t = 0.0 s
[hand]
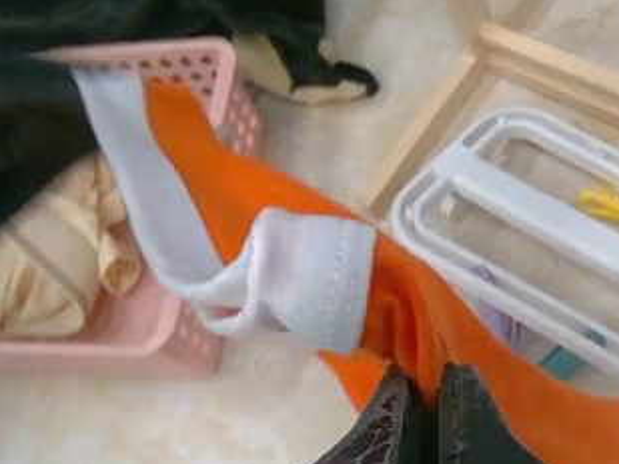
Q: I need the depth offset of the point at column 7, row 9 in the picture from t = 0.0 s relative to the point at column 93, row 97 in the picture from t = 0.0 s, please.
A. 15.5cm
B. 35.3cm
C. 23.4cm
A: B
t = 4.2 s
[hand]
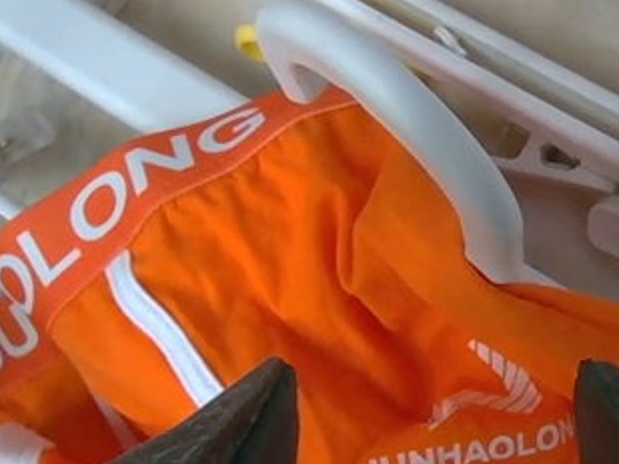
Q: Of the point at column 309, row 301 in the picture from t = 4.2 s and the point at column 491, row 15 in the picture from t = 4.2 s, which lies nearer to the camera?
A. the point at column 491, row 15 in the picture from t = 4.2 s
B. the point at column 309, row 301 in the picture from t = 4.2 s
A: B
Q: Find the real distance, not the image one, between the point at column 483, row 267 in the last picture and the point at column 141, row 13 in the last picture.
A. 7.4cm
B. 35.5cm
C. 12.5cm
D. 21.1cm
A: D
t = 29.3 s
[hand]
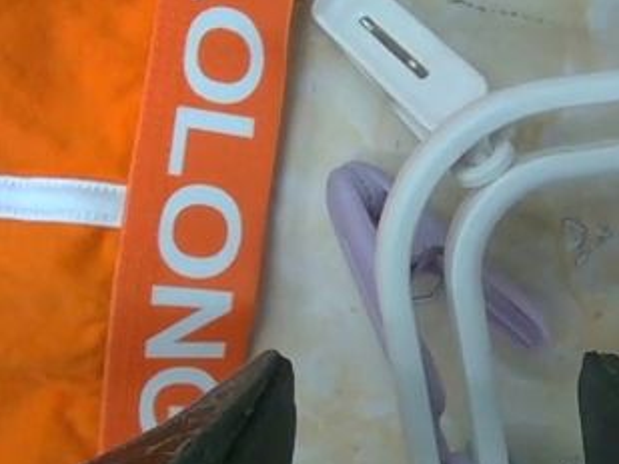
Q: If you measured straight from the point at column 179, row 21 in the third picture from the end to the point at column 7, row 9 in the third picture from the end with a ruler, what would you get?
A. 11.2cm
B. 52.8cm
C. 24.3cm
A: A
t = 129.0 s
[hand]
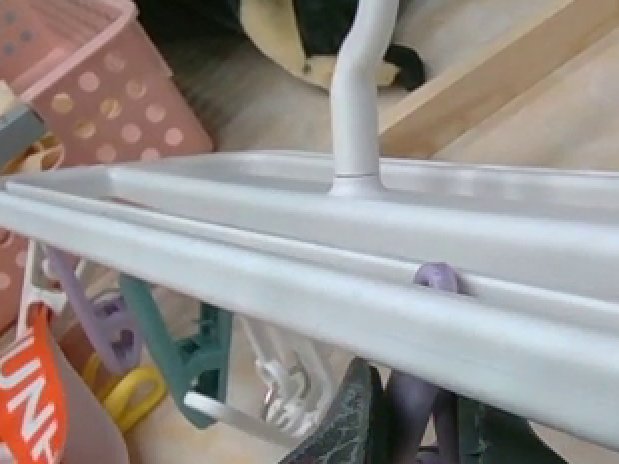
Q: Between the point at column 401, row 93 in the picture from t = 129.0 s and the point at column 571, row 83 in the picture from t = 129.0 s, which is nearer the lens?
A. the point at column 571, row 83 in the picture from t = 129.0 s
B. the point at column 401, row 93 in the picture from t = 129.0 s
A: A
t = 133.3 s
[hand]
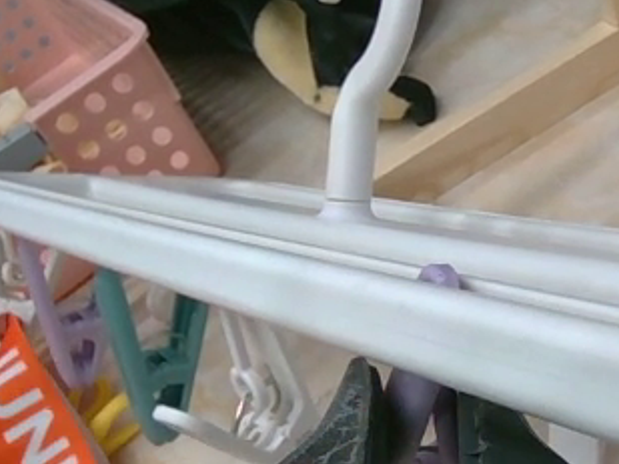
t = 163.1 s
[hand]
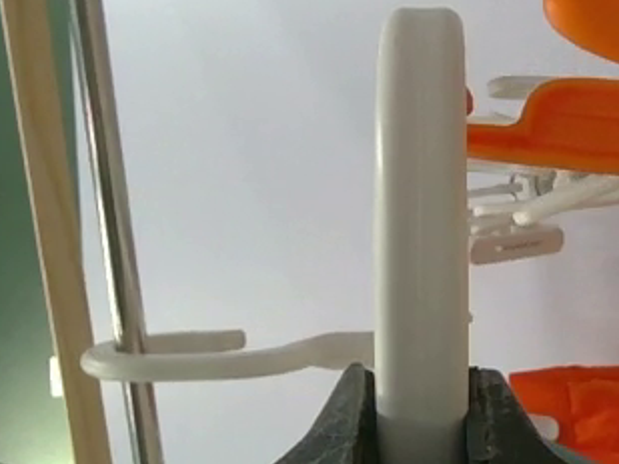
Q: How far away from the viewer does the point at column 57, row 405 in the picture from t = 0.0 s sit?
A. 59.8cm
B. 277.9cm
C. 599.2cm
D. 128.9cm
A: A
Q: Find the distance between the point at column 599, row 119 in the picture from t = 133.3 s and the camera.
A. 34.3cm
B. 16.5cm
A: A
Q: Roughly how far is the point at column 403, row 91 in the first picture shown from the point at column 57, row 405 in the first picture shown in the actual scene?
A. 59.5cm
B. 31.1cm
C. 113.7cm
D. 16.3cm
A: B
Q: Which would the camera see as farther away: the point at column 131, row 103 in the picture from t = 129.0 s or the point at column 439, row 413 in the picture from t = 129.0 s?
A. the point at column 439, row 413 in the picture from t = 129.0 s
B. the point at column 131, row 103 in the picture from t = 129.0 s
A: B
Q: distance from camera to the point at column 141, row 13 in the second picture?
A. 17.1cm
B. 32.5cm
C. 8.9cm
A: B
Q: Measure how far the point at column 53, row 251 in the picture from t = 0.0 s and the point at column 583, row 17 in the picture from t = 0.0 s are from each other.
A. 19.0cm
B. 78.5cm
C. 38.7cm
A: C
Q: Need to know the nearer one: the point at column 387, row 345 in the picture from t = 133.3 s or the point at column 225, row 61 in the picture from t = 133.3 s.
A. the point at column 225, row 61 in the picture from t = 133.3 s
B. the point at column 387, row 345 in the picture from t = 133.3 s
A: B
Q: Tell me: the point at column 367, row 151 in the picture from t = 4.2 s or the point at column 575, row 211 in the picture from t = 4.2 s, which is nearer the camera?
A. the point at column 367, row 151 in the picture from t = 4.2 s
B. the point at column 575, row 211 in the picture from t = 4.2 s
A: A
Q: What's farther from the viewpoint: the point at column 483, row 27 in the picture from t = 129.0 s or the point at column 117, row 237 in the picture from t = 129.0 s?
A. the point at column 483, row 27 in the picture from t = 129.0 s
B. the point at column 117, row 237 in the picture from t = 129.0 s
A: A
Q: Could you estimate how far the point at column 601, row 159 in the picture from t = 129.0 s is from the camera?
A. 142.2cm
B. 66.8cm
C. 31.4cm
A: C
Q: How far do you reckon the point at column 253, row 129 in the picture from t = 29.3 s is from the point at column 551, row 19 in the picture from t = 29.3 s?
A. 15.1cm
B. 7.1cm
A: B
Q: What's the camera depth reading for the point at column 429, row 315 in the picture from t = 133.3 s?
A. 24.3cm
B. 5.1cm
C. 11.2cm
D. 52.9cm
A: C
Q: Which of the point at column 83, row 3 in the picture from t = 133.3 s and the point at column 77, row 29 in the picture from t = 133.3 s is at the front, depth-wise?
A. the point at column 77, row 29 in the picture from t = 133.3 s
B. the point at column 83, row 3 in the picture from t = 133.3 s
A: B
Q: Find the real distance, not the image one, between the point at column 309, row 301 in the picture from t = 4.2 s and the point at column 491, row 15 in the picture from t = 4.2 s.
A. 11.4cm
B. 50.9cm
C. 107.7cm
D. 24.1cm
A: A
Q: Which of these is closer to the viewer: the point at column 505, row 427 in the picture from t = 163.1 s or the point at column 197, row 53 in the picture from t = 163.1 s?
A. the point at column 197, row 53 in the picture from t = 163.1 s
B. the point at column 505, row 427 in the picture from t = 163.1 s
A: B
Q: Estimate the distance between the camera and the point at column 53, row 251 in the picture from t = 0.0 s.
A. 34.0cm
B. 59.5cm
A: B
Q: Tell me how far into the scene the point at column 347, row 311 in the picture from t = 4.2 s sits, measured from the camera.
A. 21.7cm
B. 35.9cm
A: A
